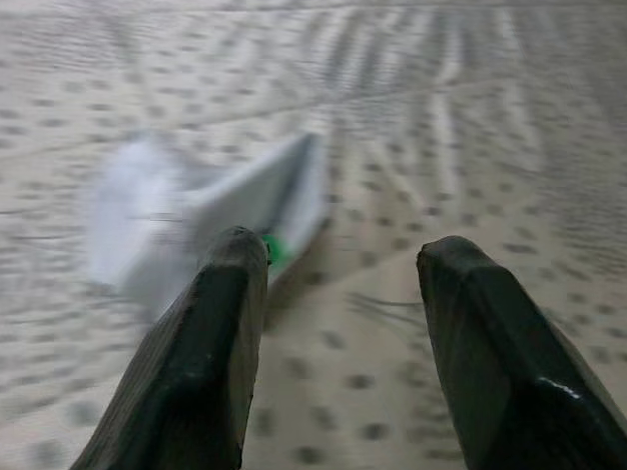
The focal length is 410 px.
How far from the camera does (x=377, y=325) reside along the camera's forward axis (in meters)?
0.17

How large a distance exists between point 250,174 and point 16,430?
109mm

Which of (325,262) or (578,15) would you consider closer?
(325,262)

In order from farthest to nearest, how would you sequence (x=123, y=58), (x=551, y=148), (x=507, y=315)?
(x=551, y=148) > (x=123, y=58) > (x=507, y=315)

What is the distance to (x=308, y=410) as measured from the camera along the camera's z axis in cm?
14.0

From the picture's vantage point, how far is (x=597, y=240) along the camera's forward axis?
9.30 inches

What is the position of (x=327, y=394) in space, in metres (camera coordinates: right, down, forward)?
(0.005, 0.057, 0.145)

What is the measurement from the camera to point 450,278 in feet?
0.27

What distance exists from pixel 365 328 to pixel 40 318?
116 mm

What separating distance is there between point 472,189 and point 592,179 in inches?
4.17

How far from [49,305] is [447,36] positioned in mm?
344

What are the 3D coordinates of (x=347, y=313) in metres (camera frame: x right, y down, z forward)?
(0.013, 0.032, 0.164)

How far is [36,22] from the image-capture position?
0.22m

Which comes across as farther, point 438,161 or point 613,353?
point 438,161

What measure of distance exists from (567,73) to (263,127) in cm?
30.6

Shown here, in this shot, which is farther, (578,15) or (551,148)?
(578,15)

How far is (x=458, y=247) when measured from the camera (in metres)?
0.09

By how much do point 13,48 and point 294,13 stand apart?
0.587 ft

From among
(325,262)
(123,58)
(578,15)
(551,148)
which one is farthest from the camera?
(578,15)

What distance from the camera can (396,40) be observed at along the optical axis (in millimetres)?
312

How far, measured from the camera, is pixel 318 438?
13.6 centimetres

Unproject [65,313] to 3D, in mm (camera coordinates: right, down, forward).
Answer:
(-85, 27, 138)

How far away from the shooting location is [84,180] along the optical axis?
171 mm
